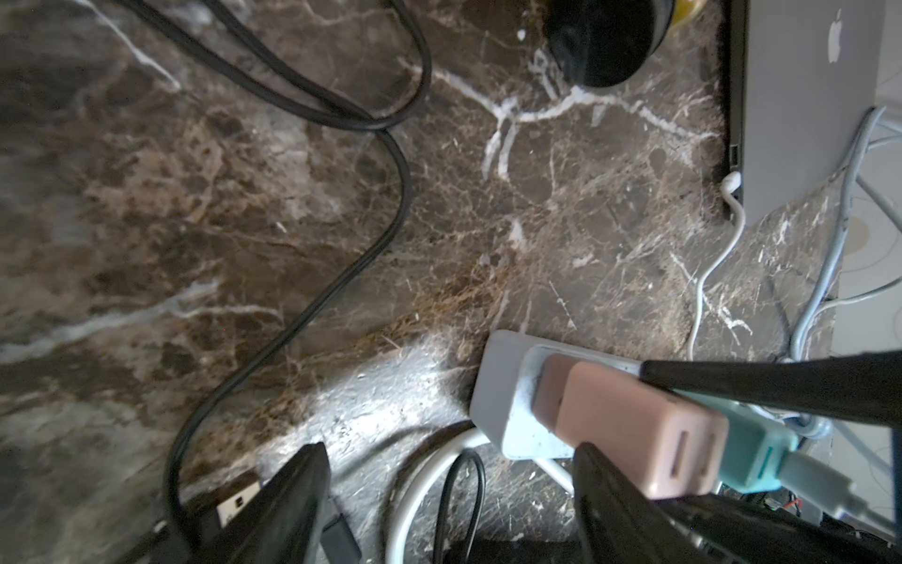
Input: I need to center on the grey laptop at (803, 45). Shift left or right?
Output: right
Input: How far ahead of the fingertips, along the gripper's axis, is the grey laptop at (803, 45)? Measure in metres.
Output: 0.221
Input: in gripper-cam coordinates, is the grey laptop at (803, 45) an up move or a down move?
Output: up
